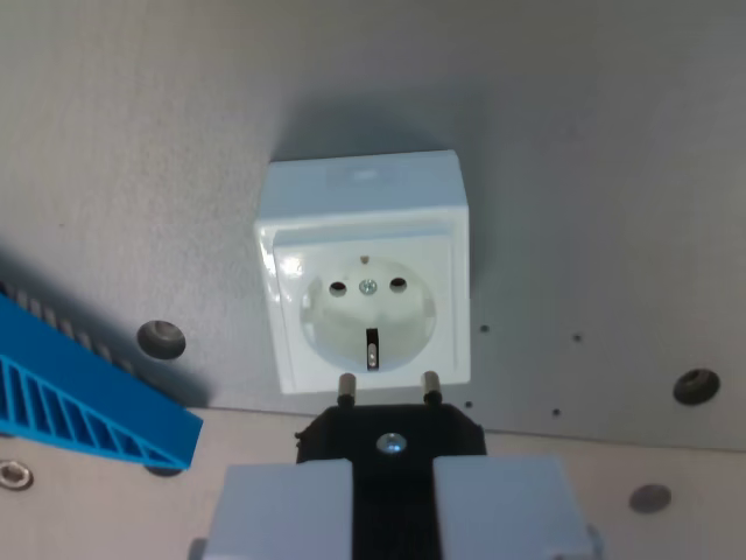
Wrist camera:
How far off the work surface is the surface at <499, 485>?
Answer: 15.0 centimetres
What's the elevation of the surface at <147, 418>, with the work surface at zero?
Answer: 2.4 centimetres
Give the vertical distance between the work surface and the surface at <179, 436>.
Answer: 2.2 centimetres
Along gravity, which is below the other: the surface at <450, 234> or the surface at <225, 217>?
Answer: the surface at <225, 217>
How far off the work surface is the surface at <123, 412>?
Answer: 2.7 centimetres
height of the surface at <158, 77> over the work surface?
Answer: 0.0 centimetres
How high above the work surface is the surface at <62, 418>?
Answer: 3.0 centimetres
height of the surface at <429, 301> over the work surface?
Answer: 4.7 centimetres
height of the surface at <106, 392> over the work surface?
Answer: 2.3 centimetres
